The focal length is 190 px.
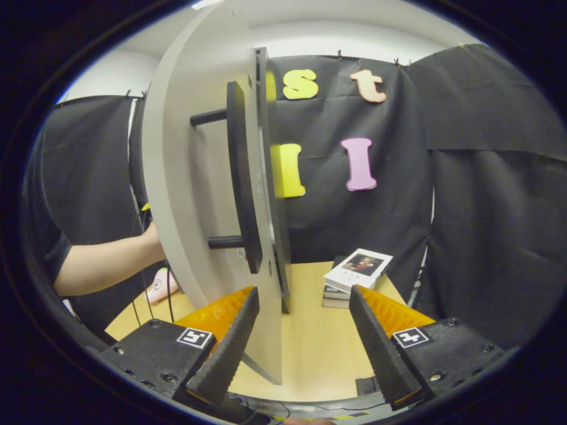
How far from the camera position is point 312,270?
810mm

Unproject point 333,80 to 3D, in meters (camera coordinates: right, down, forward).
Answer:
(0.237, -0.790, 0.739)

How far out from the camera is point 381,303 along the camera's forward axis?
98 millimetres

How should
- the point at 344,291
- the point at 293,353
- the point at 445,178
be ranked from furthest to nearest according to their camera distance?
the point at 445,178, the point at 344,291, the point at 293,353

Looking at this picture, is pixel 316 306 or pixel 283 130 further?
pixel 283 130

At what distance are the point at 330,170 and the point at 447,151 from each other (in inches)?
25.49

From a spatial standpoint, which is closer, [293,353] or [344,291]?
[293,353]

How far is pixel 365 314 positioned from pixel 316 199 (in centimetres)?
83.9

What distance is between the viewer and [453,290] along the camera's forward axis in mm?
645

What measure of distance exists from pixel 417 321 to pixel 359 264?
60.1 centimetres

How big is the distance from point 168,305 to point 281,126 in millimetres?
1029

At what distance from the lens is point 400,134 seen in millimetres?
769

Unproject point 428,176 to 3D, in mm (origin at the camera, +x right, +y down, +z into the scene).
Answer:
(787, -233, 803)

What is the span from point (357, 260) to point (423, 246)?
63.3 cm

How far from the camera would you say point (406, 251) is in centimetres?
93.3

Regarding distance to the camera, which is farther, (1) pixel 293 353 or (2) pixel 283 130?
(2) pixel 283 130

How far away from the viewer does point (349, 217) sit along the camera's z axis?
91.4 cm

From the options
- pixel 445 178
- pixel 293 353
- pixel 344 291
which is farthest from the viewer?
pixel 445 178

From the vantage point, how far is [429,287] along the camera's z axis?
870mm

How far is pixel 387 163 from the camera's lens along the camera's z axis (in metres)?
0.823

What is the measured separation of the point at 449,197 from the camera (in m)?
0.700

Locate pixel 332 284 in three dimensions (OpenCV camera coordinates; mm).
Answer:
(156, 269, 570)

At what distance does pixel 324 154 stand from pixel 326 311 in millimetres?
758
